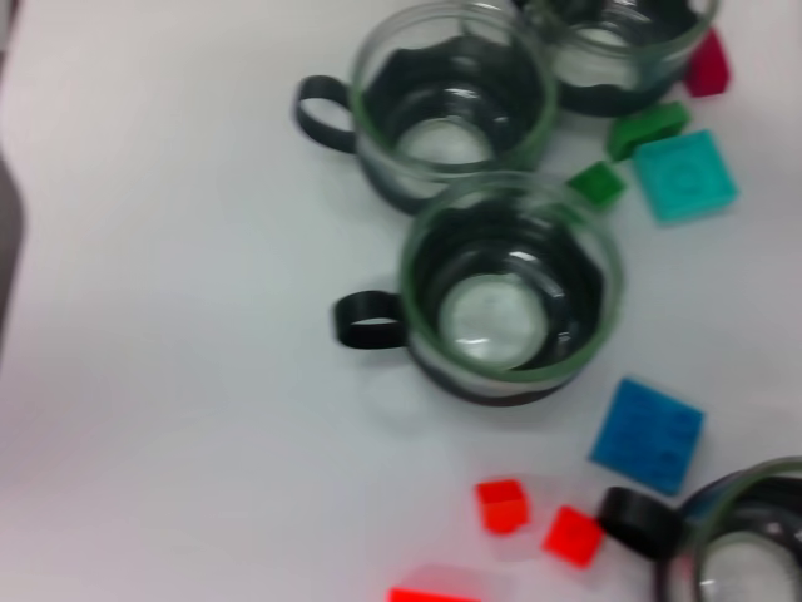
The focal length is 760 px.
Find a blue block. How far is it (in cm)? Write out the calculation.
Position in the image: (645, 433)
Edge pixels: (631, 480), (666, 395)
Span in pixels = √((666 − 631)² + (480 − 395)²) = 92 px
True span ≈ 3.4 cm
Depth = focal length × true span / span in pixels = 760 × 3.4 / 92 = 28.1 cm
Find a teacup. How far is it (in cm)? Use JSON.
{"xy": [508, 289], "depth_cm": 29.7}
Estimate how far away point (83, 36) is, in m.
0.342
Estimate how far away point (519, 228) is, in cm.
28.2
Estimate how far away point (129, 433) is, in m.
0.274
